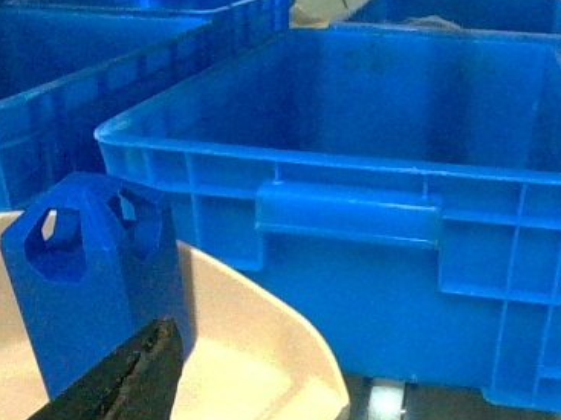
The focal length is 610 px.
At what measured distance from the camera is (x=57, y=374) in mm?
246

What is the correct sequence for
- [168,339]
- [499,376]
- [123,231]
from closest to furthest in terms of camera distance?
[168,339] → [123,231] → [499,376]

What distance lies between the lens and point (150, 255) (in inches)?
9.27

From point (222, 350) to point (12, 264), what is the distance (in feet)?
0.306

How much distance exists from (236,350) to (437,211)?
0.415 ft

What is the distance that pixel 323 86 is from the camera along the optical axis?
0.771 meters

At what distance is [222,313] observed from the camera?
0.273 meters

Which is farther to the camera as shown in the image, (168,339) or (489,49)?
(489,49)

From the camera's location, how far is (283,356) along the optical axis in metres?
0.259

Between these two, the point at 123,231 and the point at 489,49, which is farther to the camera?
the point at 489,49

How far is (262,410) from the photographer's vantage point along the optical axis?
0.249 meters

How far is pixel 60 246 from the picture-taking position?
0.231 metres

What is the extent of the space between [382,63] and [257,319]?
1.781 ft

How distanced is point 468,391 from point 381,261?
126mm

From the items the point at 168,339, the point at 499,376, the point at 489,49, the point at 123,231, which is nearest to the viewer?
the point at 168,339

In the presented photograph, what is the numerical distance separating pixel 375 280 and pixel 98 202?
0.627 ft

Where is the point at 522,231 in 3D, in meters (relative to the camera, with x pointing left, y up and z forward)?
(-0.131, -0.012, 0.319)

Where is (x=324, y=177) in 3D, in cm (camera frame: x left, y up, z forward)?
(-2.5, 1.8, 34.1)

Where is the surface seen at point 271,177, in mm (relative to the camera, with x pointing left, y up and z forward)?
(5, 18, 352)

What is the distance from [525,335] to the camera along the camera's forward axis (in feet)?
1.160

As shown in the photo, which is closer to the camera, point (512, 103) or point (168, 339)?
point (168, 339)

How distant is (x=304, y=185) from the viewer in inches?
13.55
